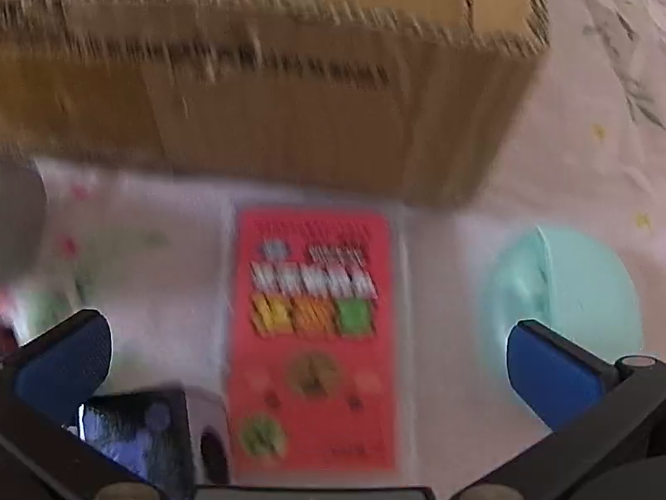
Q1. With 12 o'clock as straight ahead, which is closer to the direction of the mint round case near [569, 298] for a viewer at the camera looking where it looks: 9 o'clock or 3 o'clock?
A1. 3 o'clock.

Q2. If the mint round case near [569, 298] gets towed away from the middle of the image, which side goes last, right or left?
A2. Left.

